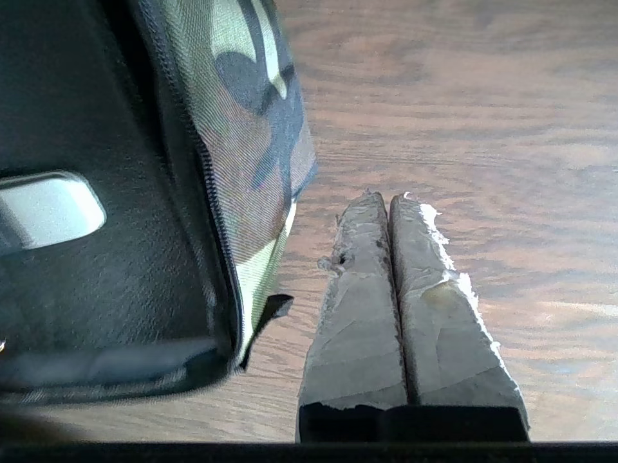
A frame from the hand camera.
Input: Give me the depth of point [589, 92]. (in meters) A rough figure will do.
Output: 0.26 m from the camera.
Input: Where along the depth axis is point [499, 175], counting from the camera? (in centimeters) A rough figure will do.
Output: About 30 cm from the camera.
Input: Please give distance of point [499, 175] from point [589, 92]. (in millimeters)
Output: The distance is about 80 mm.
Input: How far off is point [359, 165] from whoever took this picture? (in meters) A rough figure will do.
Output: About 0.31 m from the camera.
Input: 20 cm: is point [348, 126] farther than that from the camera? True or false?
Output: True.
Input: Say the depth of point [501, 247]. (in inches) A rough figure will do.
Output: 13 in.
